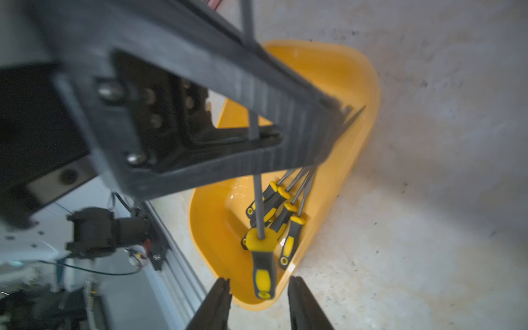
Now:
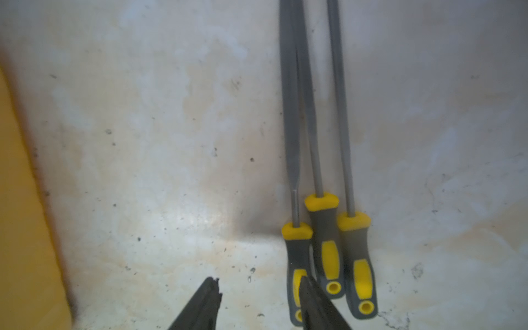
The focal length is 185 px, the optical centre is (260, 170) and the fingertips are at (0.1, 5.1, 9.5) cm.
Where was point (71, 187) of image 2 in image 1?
[353, 200]
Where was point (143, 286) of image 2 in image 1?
[355, 282]
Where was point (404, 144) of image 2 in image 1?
out of view
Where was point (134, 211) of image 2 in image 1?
[387, 234]
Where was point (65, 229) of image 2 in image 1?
[331, 218]
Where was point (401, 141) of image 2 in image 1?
out of view
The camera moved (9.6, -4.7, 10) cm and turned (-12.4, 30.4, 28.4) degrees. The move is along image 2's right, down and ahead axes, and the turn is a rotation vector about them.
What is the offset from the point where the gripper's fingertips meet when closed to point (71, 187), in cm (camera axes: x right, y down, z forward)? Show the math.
Match in image 1: (353, 200)
Lens distortion: small
Corrected for the turn = (353, 200) rotated by (12.4, -30.4, -28.4) degrees = (245, 139)
Shift in x = 245 - 71 = 174 px
Pixels from centre = 245 - 260 = -15 px
Depth = (focal length * move right - pixels from centre * move ahead) / shift = (185 * 9.6 - (-15) * 10) / 174 = (1776 - (-150)) / 174 = 1926 / 174 = 11.1 cm
Right of the camera = (x - centre x) * depth / focal length = (71 - 260) * 11.1 / 185 = -11.3 cm
Down from the camera = (y - centre y) * depth / focal length = (187 - 170) * 11.1 / 185 = 1.0 cm
From the fingertips = (right, down, depth) - fingertips = (-11.3, 1.0, 11.1) - (0.1, 5.1, 9.5) = (-11.4, -4.1, 1.6) cm
Between the fingers? no
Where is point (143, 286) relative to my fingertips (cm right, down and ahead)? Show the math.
Match in image 1: (355, 282)
Lens distortion: small
Corrected for the turn = (355, 282) rotated by (12.4, -30.4, -28.4) degrees = (273, 198)
Shift in x = 273 - 143 = 130 px
Pixels from centre = 273 - 260 = 13 px
Depth = (focal length * move right - pixels from centre * move ahead) / shift = (185 * 9.6 - 13 * 10) / 130 = (1776 - 130) / 130 = 1646 / 130 = 12.7 cm
Right of the camera: about -8.1 cm
Down from the camera: about 7.4 cm
From the fingertips = (right, down, depth) - fingertips = (-8.1, 7.4, 12.7) - (0.1, 5.1, 9.5) = (-8.2, 2.3, 3.2) cm
Between the fingers? no
